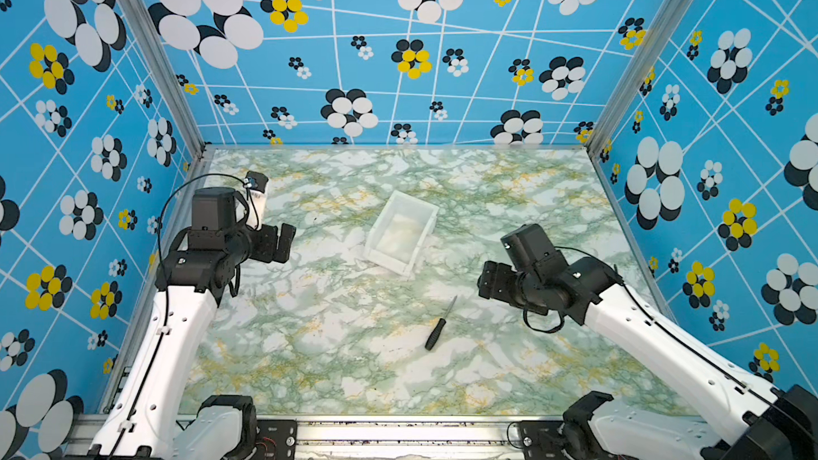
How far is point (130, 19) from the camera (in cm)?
92.3
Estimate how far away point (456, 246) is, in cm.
101.4
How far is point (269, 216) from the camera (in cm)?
107.6
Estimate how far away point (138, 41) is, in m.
0.962
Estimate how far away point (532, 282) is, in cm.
64.6
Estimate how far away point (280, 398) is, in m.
0.803
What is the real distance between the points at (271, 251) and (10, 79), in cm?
46.7
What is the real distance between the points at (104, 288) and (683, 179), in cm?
126.9
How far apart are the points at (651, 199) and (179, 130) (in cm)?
125.7
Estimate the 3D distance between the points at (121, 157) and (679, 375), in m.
1.035
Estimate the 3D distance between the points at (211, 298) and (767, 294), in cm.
91.7
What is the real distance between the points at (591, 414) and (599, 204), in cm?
60.4
